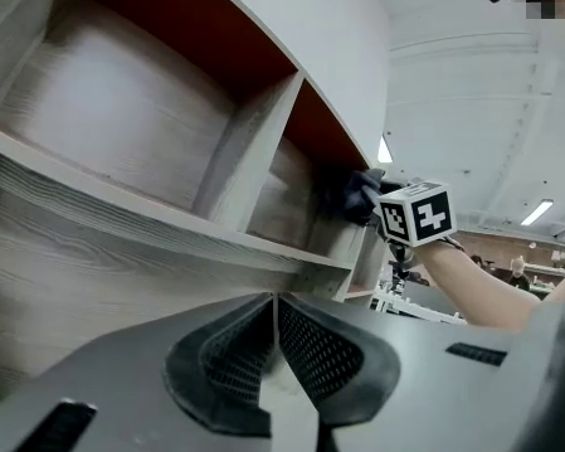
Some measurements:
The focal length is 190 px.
[request] Can you see whether the spot at pixel 141,270 or the spot at pixel 239,350 is farther from the camera?
[reply] the spot at pixel 141,270
[request] How far away does the spot at pixel 329,254 sit from the point where this was shot? Report lengths in inches.
[reply] about 17.5in
[request] how far between the spot at pixel 329,254 and the spot at pixel 145,47
Report lengths in inches.
[reply] about 20.3in
[request] how much deeper in the frame is the spot at pixel 145,47 than the spot at pixel 246,310
Report lengths in inches.
[reply] about 2.3in
